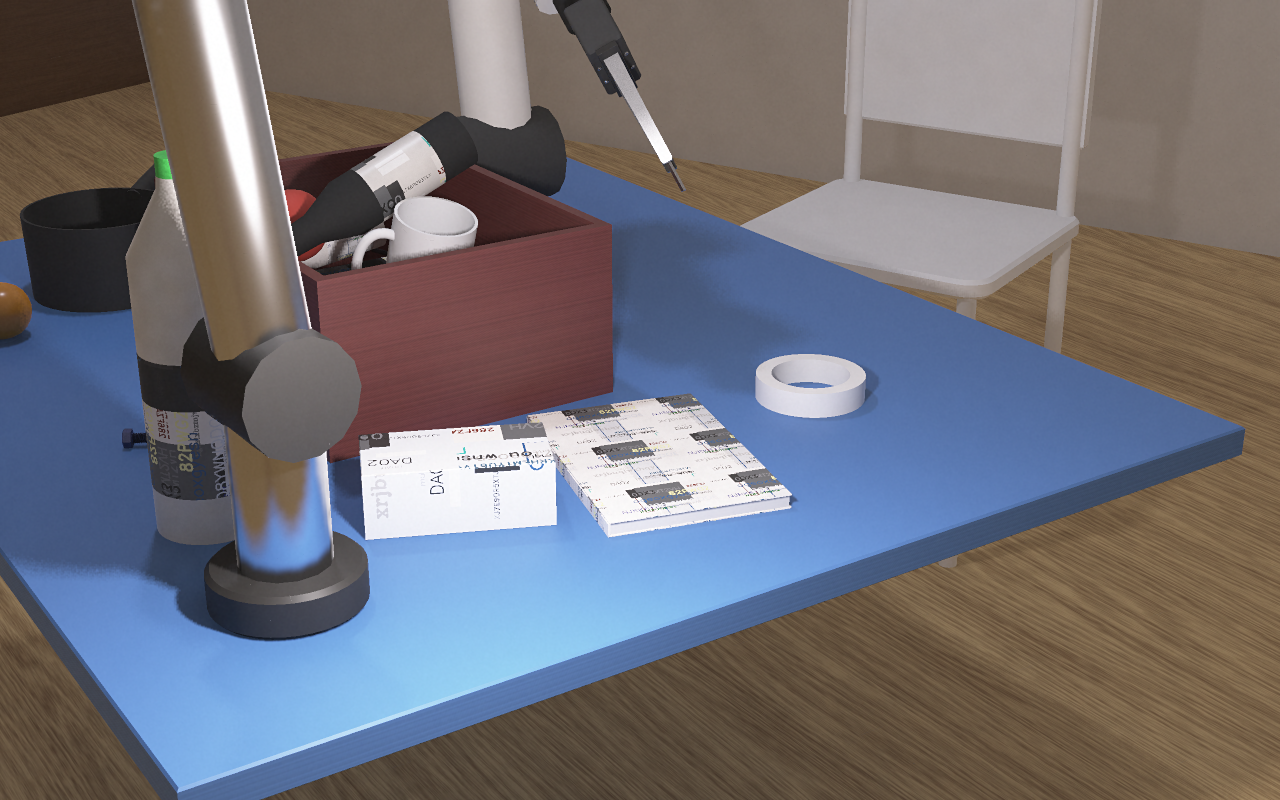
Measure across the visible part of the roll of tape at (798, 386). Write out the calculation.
Actual size: about 10.3 cm
Edge pixels: (755, 386), (864, 386)
Apparent size = 864 - 755 = 109 px
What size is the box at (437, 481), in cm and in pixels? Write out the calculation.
Actual size: about 15.5 cm
Edge pixels: (362, 487), (555, 473)
Apparent size = sqrt((555 - 362)^2 + (487 - 473)^2) = 194 px
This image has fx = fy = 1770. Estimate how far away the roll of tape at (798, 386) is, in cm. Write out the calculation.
Distance from the camera = focal length * actual size / apparent size = 1770 * 10.3 / 109 = 167.3 cm
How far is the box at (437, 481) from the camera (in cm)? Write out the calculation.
Distance from the camera = focal length * actual size / apparent size = 1770 * 15.5 / 194 = 141.4 cm
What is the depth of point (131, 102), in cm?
560.5
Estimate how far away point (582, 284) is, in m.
1.66
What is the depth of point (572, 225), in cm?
169.9
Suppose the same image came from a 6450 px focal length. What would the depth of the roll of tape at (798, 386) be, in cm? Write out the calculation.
Distance from the camera = focal length * actual size / apparent size = 6450 * 10.3 / 109 = 609.5 cm
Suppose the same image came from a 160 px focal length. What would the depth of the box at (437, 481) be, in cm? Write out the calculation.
Distance from the camera = focal length * actual size / apparent size = 160 * 15.5 / 194 = 12.8 cm
